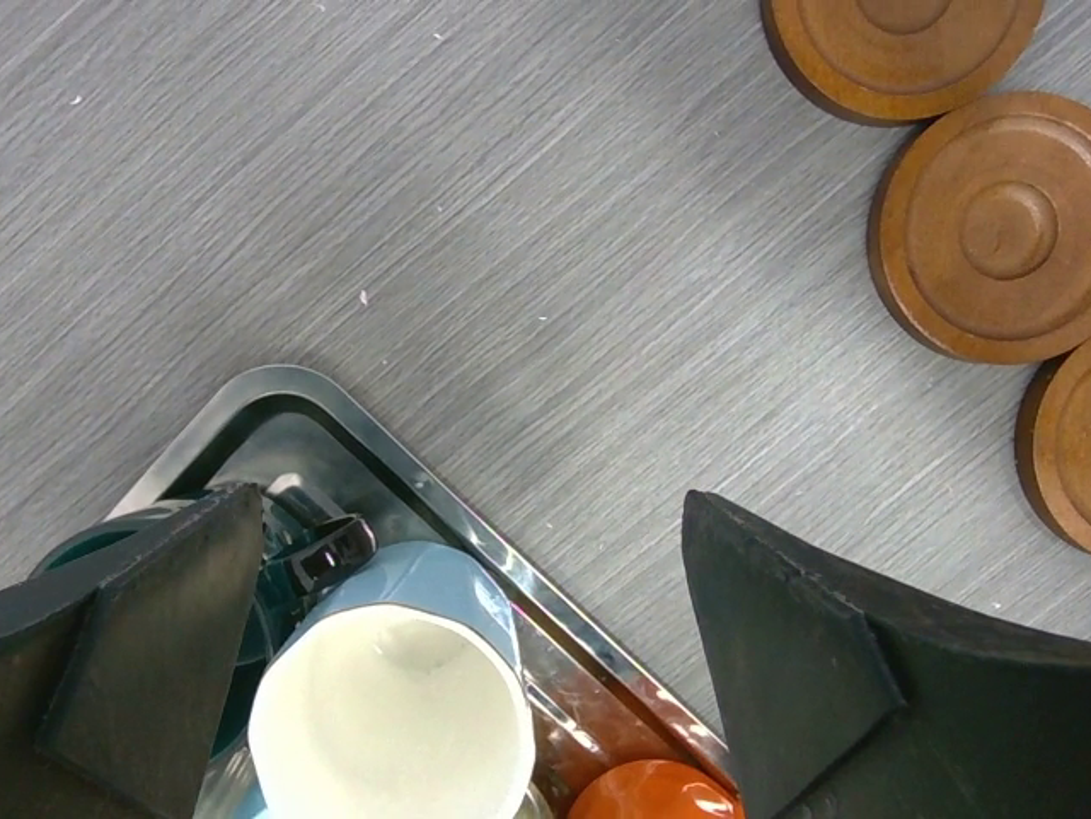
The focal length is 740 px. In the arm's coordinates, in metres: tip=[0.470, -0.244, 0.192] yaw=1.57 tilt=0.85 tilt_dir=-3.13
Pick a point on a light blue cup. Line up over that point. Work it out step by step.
Light blue cup: at (389, 732)
Where the gripper would land: (481, 446)
Gap right in the picture ≈ -0.029 m
Gap up in the picture ≈ -0.086 m
Picture right, in the arm's axes = (cos(yaw), sin(yaw)) = (cos(1.57), sin(1.57)) = (0.001, 1.000)
Picture up, in the arm's axes = (-sin(yaw), cos(yaw)) = (-1.000, 0.001)
Move = gap right · picture right + gap up · picture up = -0.029 · (0.001, 1.000) + (-0.086) · (-1.000, 0.001) = (0.086, -0.029) m
New position = tip + move = (0.470, -0.244) + (0.086, -0.029) = (0.556, -0.273) m
Length of the move = √(0.086² + (-0.029)²) = 0.091 m
Already lined up (within 0.02 m)? 0.091 ≥ 0.02, so no
